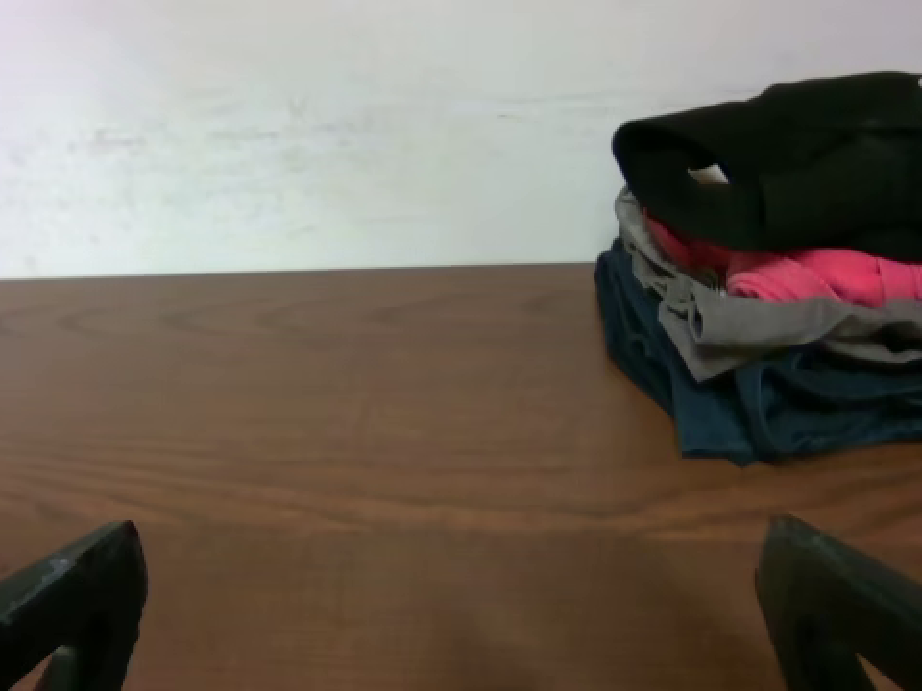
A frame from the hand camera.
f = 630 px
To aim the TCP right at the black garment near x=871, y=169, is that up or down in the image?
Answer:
up
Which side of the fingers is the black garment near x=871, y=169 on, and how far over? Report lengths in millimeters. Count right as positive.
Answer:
+225
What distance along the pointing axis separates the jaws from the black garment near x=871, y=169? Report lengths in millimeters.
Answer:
267
